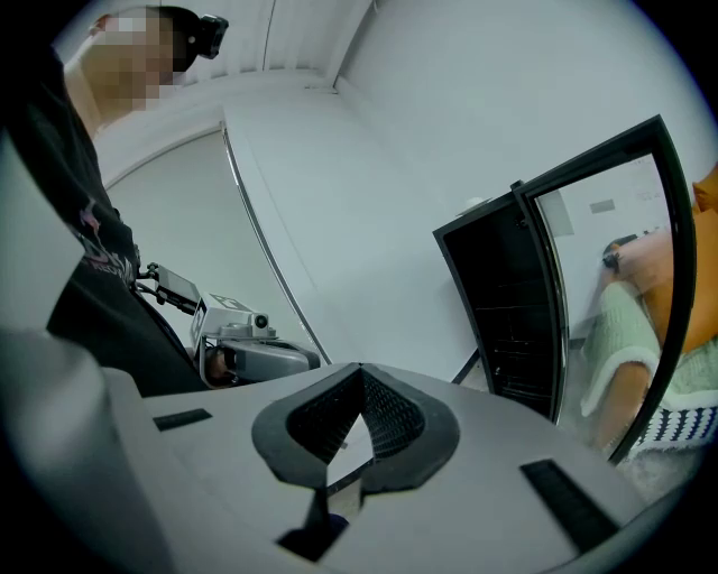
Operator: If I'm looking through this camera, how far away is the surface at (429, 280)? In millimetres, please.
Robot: Roughly 973 mm.
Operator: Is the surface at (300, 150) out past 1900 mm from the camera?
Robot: Nope.
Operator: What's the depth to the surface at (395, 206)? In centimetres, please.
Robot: Roughly 97.6 cm.
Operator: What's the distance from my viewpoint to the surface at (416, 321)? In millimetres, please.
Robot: Roughly 912 mm.
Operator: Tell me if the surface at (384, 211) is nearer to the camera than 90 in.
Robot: Yep.
